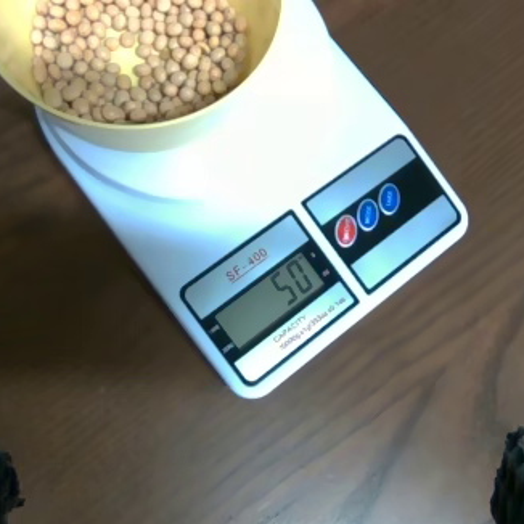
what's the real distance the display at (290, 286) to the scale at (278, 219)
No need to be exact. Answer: 3 cm
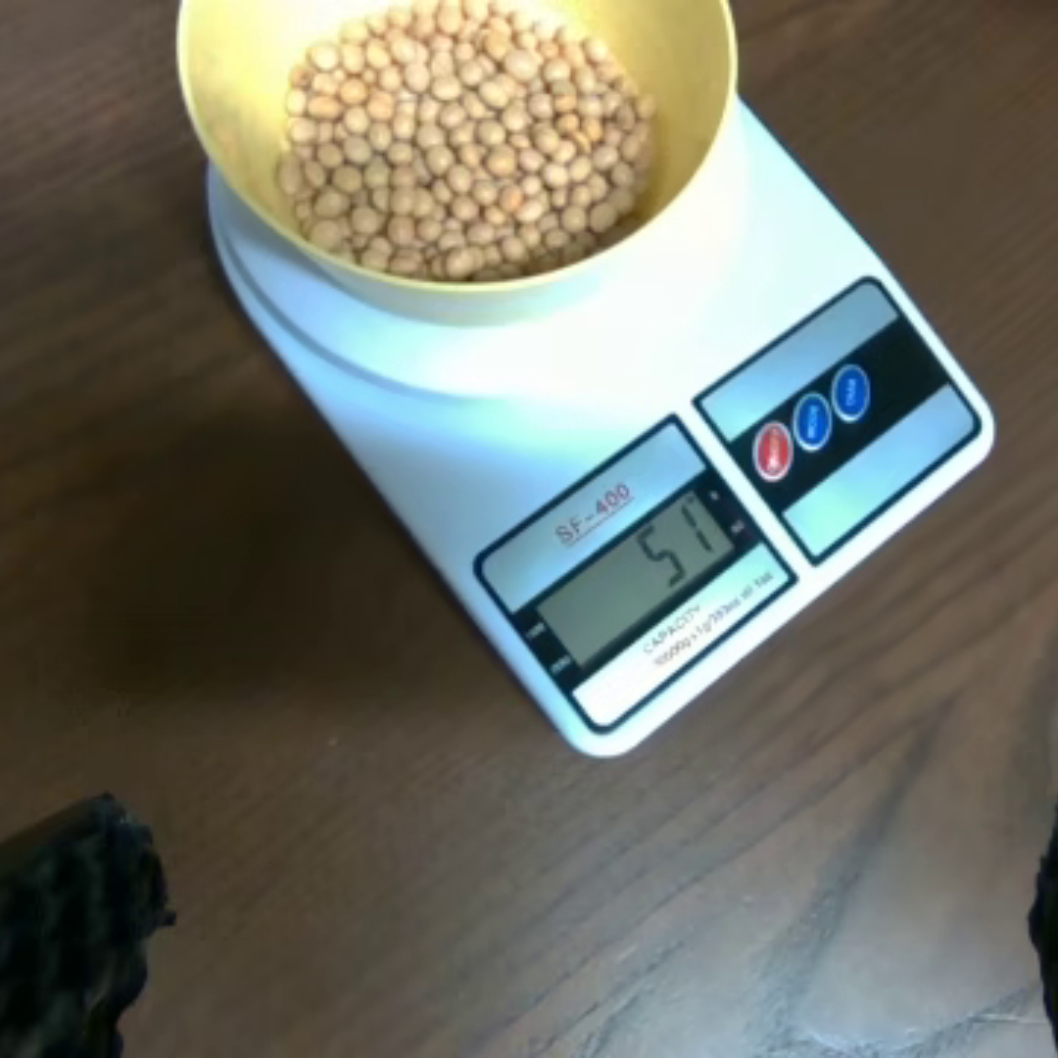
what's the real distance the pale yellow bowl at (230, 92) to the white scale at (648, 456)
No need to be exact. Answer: 13 cm
